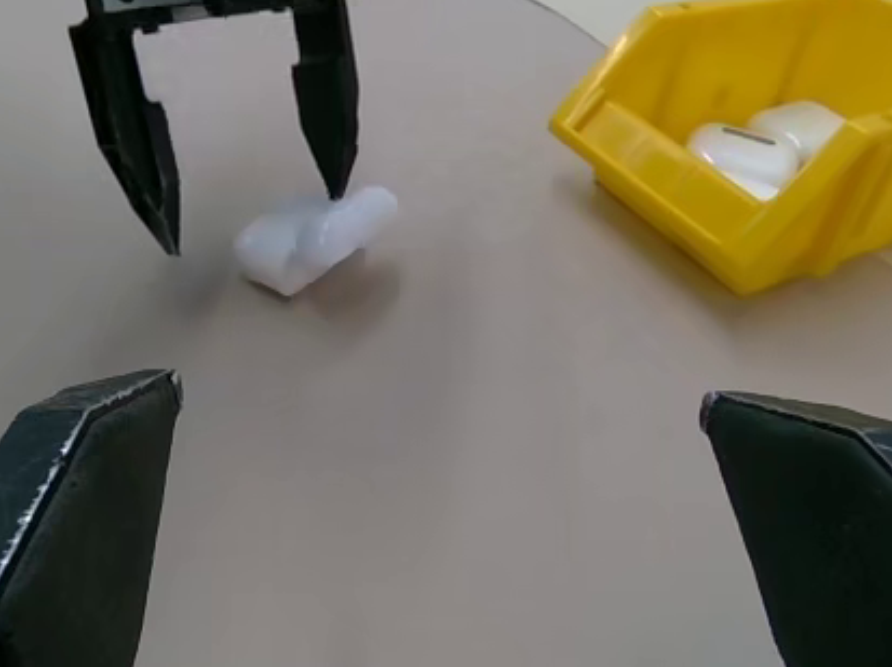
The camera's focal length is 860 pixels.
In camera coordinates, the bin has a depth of three hundred ninety-three millimetres.
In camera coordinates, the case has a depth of two hundred ninety-one millimetres.
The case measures twenty-six millimetres across.
